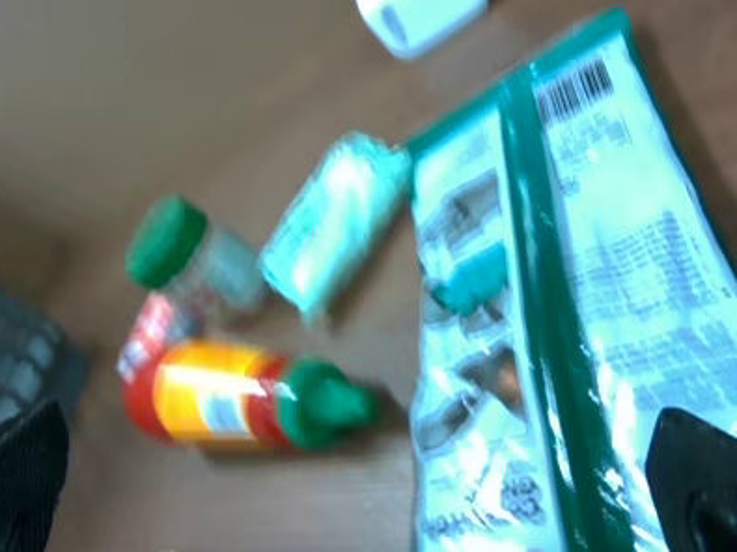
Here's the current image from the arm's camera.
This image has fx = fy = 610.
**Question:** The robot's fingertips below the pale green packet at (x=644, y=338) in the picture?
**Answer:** yes

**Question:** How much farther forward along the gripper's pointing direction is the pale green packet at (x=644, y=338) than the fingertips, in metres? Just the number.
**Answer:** 0.09

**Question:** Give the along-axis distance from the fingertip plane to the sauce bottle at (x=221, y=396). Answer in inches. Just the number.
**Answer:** 7

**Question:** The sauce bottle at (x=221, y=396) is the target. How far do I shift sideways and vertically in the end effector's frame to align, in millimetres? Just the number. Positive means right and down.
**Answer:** (-70, 139)

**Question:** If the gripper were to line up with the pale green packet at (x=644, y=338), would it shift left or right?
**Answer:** right

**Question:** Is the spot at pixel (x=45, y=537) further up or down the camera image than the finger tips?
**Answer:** down

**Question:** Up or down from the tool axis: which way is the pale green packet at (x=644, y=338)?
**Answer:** down

